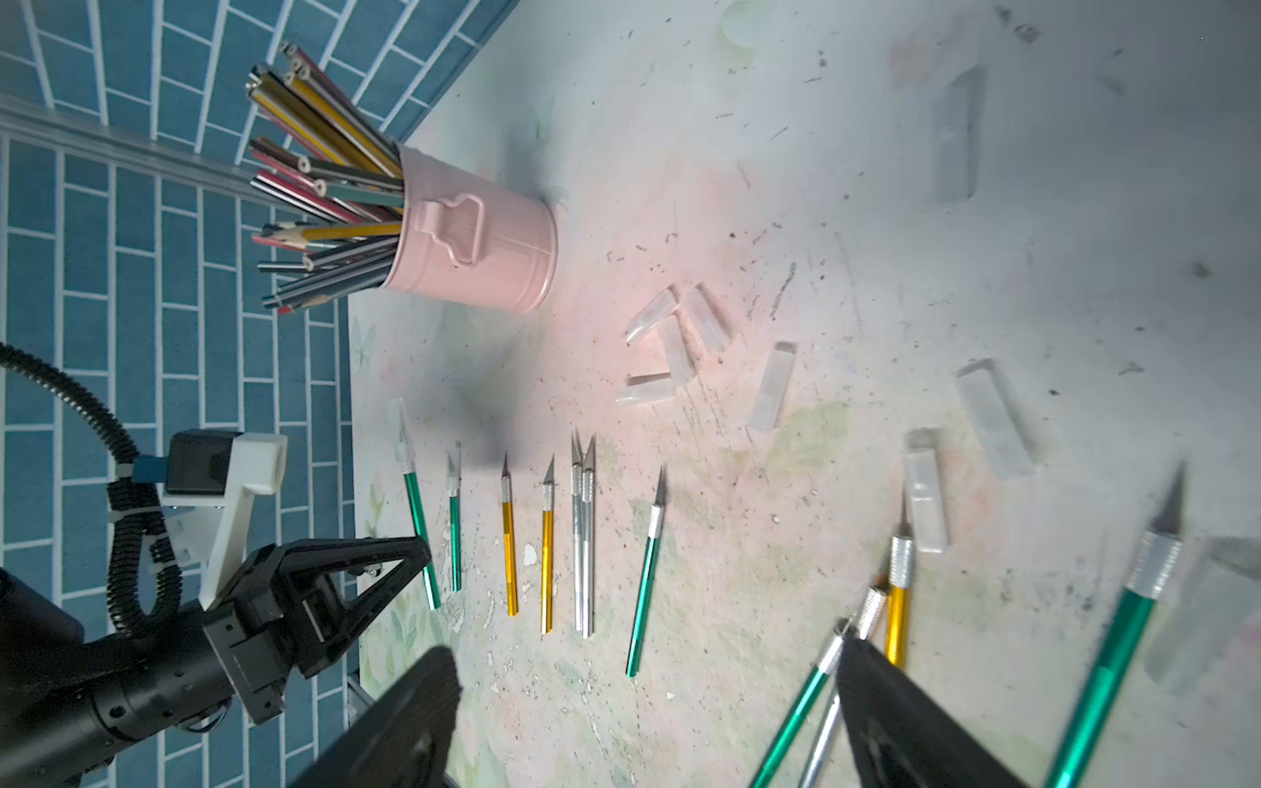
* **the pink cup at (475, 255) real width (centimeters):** 11
